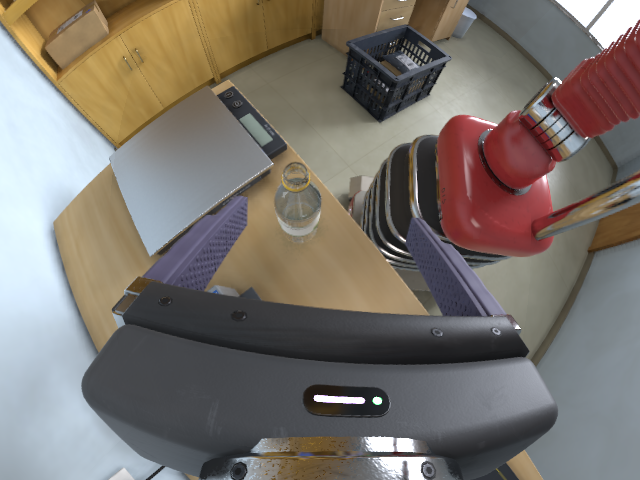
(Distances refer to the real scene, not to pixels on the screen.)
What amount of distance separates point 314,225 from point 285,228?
0.139 ft

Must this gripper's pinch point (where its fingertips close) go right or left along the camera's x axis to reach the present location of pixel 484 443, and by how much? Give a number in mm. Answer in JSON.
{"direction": "right", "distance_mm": 30}

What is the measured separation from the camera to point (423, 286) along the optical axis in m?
1.12

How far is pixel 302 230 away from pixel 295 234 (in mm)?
24

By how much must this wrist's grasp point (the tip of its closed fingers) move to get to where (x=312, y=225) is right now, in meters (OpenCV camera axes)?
(-0.018, -0.005, 0.172)

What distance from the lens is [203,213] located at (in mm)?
434

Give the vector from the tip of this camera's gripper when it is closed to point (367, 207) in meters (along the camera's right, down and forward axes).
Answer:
(0.170, -0.106, 0.779)

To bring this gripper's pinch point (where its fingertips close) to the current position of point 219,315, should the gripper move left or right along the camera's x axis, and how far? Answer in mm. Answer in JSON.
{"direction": "left", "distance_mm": 35}

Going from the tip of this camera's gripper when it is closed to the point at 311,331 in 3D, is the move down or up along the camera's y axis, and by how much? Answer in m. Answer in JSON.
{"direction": "down", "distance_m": 0.040}

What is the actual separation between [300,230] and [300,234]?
0.074 feet

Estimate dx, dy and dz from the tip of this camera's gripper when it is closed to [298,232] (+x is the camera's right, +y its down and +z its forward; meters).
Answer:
(-0.038, 0.004, 0.180)

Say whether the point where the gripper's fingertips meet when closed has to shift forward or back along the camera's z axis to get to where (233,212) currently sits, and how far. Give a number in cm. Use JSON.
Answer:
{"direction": "back", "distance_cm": 3.8}

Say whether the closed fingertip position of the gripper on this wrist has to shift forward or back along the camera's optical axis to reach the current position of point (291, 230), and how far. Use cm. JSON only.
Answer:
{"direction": "forward", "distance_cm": 17.4}

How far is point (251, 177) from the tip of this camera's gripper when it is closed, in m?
0.29

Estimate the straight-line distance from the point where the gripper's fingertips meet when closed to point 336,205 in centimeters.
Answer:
29.2

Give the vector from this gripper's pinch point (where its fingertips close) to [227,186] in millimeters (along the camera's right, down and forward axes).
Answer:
(-169, -79, 238)

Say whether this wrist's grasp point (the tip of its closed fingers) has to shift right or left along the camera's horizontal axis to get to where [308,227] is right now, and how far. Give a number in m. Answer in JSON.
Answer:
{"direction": "left", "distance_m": 0.023}

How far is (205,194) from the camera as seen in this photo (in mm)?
441

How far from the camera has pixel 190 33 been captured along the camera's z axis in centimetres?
104.1

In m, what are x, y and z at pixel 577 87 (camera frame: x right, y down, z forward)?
(0.346, -0.205, 0.198)
